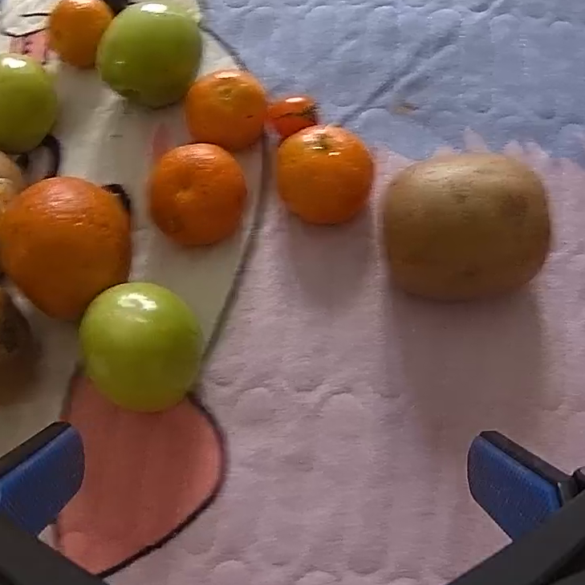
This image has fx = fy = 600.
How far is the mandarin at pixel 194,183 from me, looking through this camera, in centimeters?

About 22.7 cm

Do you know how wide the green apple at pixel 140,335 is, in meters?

About 0.044 m

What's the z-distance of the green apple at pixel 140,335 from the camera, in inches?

About 7.8 in

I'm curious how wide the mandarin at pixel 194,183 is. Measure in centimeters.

About 3.9 cm

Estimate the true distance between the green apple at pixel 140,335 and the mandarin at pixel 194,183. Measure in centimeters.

About 6.6 cm

